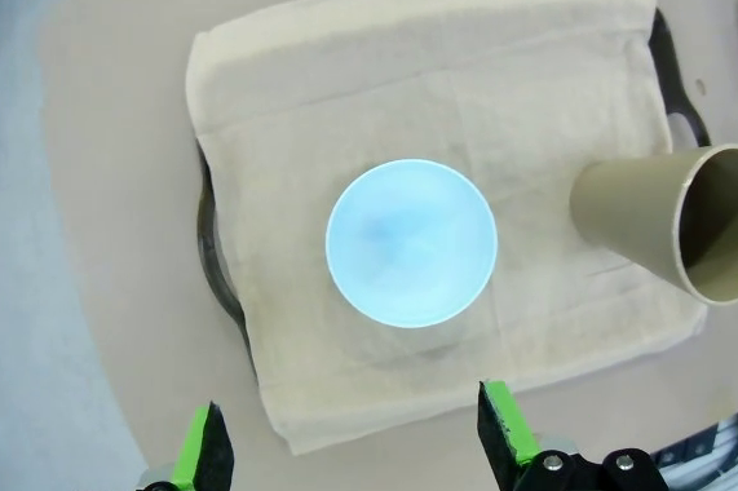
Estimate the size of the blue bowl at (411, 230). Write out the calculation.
True span ≈ 11.5 cm
Edges: (326, 243), (496, 243)
Apparent span = 496 - 326 = 170 px
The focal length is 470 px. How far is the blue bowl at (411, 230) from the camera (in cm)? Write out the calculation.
Depth = focal length × true span / apparent span = 470 × 11.5 / 170 = 31.8 cm
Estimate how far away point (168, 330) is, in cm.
37.7
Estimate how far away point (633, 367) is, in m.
0.390
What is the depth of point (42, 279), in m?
1.118
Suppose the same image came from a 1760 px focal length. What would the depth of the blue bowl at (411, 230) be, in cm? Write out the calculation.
Depth = focal length × true span / apparent span = 1760 × 11.5 / 170 = 119.1 cm
